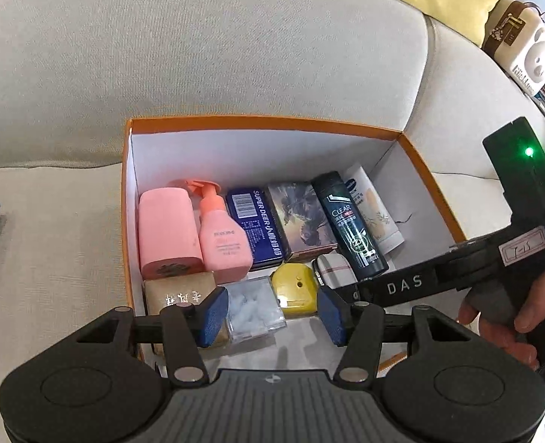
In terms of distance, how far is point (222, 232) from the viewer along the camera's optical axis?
232 mm

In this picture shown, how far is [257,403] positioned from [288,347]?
0.191m

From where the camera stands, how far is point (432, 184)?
0.268 metres

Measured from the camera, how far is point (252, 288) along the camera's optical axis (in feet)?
0.746

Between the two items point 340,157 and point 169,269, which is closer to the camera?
point 169,269

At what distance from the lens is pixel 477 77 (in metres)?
0.336

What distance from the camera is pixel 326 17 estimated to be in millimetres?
274

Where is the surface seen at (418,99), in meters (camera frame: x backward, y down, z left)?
(-0.364, -0.187, -0.221)

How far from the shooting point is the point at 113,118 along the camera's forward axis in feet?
0.864

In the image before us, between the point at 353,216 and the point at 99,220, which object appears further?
the point at 353,216

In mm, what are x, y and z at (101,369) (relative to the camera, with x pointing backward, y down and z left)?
(-55, 37, 43)

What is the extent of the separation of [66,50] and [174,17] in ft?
0.391

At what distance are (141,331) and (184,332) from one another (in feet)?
0.067

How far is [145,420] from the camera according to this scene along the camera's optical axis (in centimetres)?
4.2

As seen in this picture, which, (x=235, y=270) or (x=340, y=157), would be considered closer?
(x=235, y=270)

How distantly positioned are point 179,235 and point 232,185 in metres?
0.096

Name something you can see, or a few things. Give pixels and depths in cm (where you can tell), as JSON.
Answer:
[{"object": "white bear-shaped case", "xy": [526, 46]}, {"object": "orange-rimmed white box", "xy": [434, 190], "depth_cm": 26.6}, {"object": "clear box", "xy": [255, 309]}]

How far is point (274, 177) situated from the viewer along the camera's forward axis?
11.76 inches
